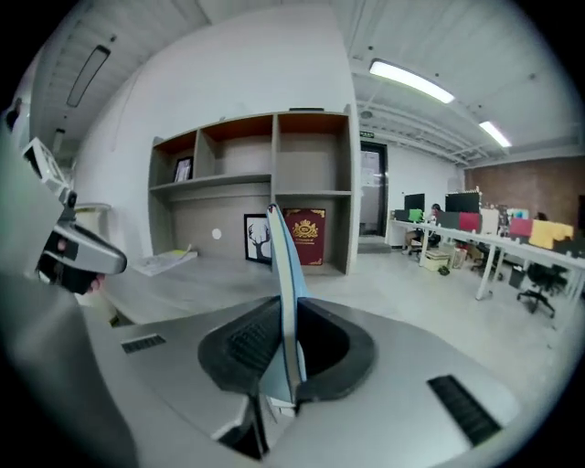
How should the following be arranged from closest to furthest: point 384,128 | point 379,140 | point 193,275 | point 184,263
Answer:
point 193,275 < point 184,263 < point 384,128 < point 379,140

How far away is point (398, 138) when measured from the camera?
95.48 inches

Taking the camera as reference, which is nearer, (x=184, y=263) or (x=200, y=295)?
(x=200, y=295)

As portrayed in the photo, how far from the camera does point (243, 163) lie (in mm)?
542

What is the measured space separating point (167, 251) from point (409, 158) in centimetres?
463.1

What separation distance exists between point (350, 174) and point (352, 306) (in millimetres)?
382

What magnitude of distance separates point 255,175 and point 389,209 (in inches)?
139.66

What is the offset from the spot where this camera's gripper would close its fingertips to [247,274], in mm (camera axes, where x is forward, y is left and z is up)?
(344, 149, -93)

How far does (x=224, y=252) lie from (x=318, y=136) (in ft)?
2.169

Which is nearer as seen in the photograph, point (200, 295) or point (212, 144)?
point (200, 295)

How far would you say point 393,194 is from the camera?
2.866 metres

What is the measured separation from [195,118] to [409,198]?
350.4cm

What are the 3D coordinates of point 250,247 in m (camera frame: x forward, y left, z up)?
(0.575, 0.179, -0.065)

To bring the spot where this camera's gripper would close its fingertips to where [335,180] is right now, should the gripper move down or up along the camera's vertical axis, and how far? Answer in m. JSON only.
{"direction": "up", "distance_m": 0.261}

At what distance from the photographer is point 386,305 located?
27.3 cm

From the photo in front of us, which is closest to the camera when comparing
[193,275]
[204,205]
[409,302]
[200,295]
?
[200,295]

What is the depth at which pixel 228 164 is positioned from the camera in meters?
0.547

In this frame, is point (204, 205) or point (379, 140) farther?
point (379, 140)

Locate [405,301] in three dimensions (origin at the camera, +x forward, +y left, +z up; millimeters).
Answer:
(1161, -1222, -750)

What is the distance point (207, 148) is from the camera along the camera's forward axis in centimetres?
47.9

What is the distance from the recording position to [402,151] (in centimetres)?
264.8

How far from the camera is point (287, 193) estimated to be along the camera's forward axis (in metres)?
0.423

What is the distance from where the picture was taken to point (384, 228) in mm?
3083

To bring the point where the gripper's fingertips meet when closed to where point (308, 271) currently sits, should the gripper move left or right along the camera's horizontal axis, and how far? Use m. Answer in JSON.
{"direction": "right", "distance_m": 0.064}

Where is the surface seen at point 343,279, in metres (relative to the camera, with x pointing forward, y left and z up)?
(0.419, -0.163, -0.152)

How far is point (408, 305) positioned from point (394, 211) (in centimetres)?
246.1

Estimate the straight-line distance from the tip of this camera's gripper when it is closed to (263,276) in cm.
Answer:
36.0
